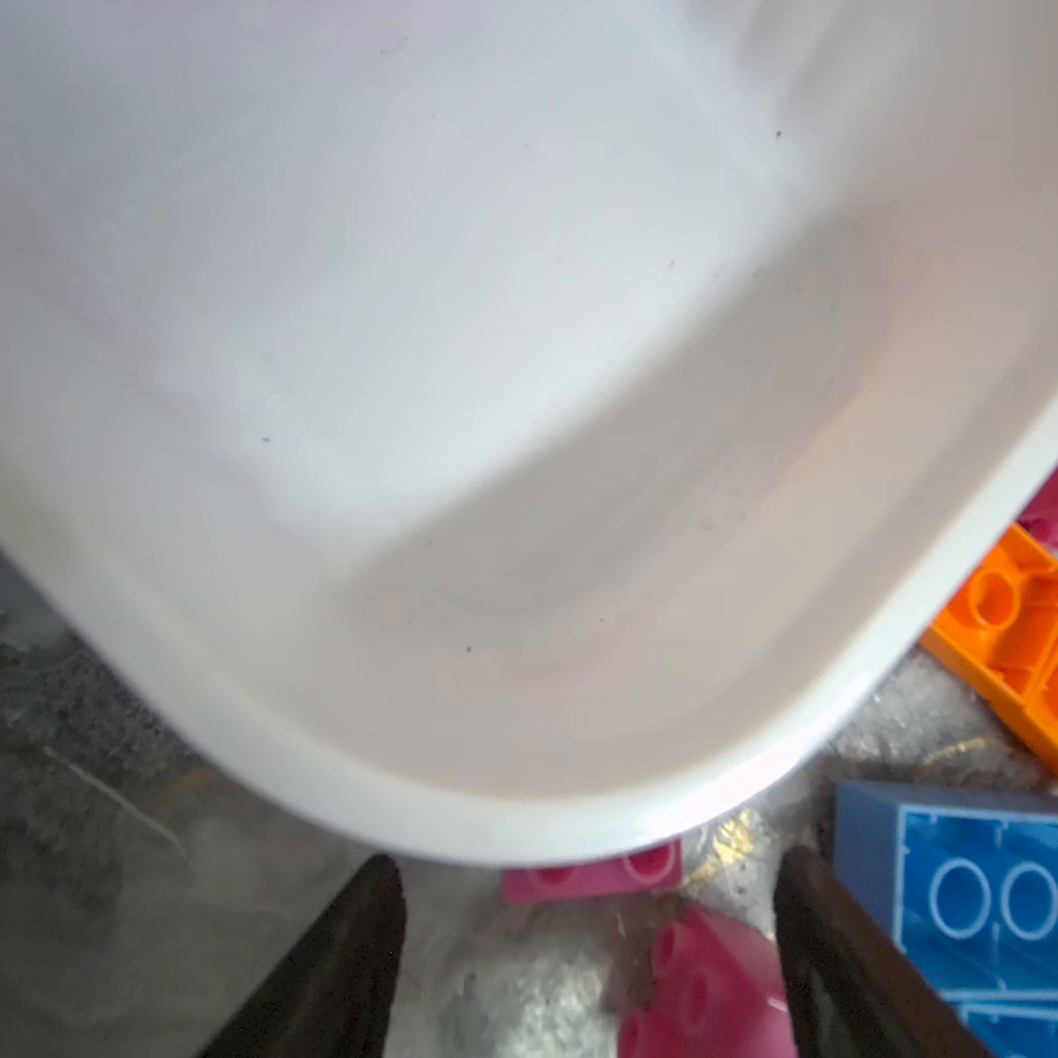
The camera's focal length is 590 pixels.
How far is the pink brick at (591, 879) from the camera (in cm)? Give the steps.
Actual size ~ 3.1 cm
Opposite edges: (503, 895), (681, 863)
Apparent size = sqrt((681 - 503)**2 + (895 - 863)**2) = 181 px
Distance = focal length * actual size / apparent size = 590 * 3.1 / 181 = 10.1 cm
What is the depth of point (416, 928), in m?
0.112
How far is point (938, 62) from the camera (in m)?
0.111
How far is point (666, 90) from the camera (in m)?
0.139
